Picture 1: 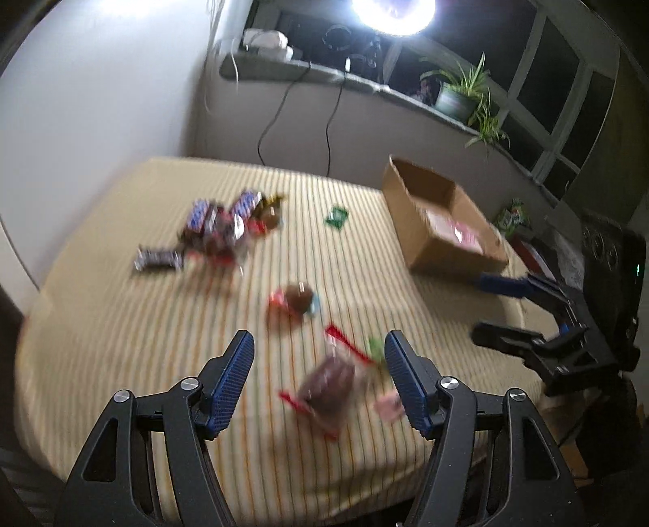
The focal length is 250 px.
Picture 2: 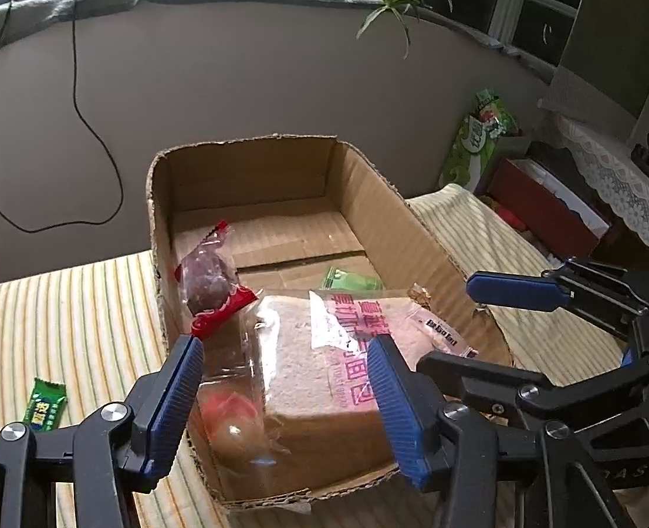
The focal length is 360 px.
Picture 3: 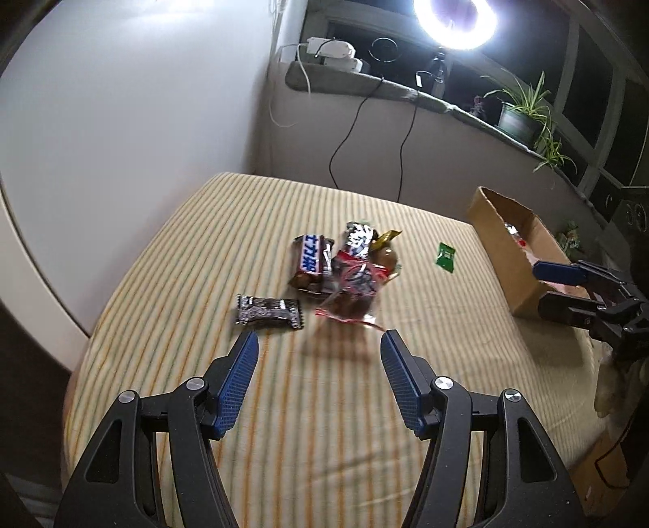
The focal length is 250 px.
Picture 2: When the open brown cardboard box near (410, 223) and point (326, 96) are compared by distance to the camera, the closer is the open brown cardboard box near (410, 223).
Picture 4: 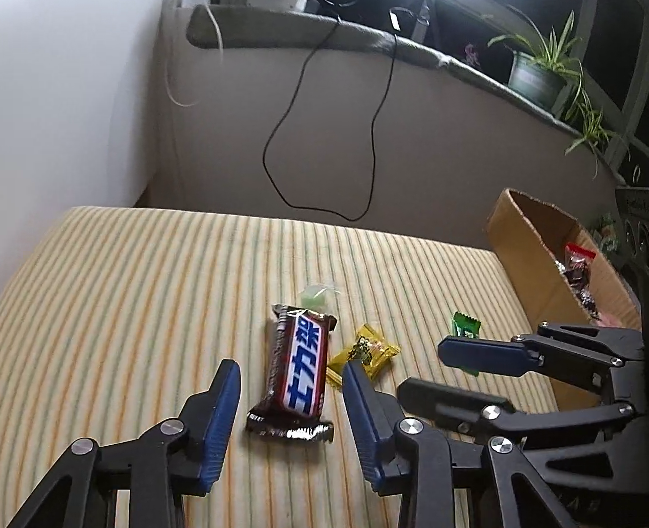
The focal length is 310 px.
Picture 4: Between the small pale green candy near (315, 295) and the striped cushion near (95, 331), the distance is 13.7 centimeters.
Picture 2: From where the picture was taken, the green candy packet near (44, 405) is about 15.2 centimeters away.
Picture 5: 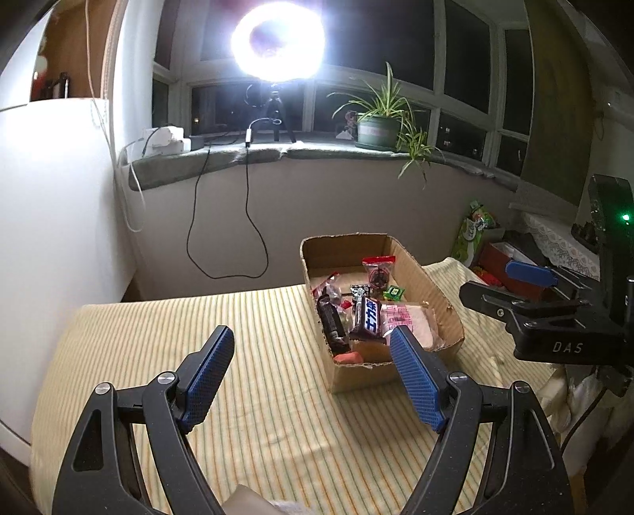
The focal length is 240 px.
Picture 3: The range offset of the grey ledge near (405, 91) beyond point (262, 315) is 29.7 centimeters.
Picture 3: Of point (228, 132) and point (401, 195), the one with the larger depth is point (401, 195).
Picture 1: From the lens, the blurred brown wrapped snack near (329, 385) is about 15.6 centimeters away.
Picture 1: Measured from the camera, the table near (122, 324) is 15.6 centimeters away.
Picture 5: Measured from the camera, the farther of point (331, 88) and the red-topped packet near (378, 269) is point (331, 88).
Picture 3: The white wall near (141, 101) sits 15.4 centimeters from the camera.
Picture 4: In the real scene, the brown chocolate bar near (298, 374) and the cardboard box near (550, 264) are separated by 23.8 centimeters, point to point.
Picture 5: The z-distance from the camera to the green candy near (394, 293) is 34.6 centimeters.
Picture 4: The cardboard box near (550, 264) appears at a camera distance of 22.5 centimeters.
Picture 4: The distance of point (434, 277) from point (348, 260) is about 7.9 centimeters.
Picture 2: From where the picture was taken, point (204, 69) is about 45.0 centimeters away.
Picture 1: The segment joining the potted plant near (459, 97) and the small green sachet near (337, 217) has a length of 69.1 centimeters.
